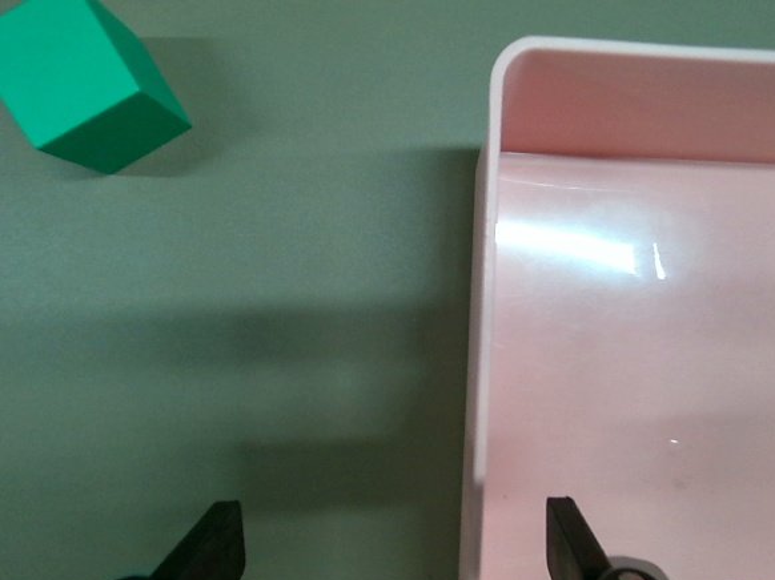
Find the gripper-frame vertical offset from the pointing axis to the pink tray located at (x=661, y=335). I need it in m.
Up by 0.04 metres
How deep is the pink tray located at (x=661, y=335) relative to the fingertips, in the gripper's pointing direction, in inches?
~4 inches
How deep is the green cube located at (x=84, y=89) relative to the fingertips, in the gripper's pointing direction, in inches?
~2 inches
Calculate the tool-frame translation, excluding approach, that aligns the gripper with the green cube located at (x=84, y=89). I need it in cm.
Left by 12 centimetres; up by 15 centimetres
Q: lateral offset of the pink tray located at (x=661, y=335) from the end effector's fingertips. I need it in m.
Right by 0.13 metres
